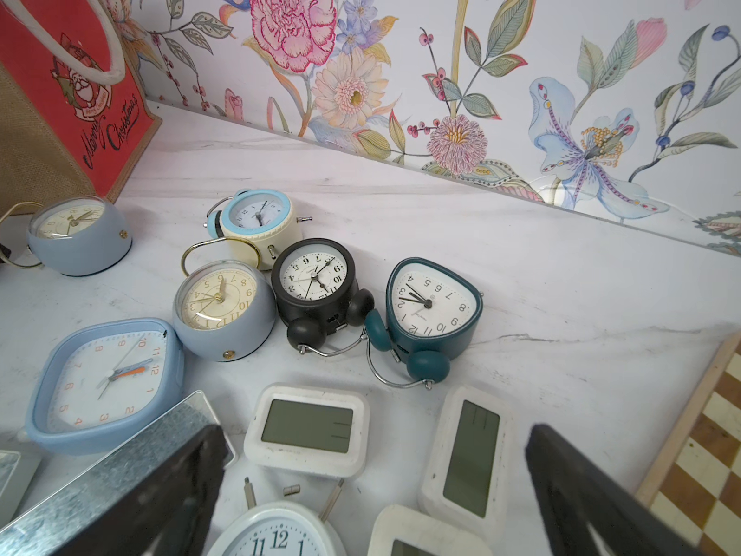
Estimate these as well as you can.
To guard the teal clock @ (x=432, y=303) against a sideways collision with the round blue alarm clock @ (x=111, y=382), on which side of the teal clock @ (x=432, y=303) should a bumper go, left or right?

left

Of the gripper's left or right sides in the wrist camera view, which one has the teal clock @ (x=432, y=303)?

right

Scanning the image column by column from left to right, which do you reach first, the round blue alarm clock @ (x=111, y=382) or the black clock @ (x=321, y=300)?

the round blue alarm clock

Suppose the black clock @ (x=321, y=300) was the goal and the gripper had been traveling to the right as the camera sees it. Has it overshot or stopped short?

overshot

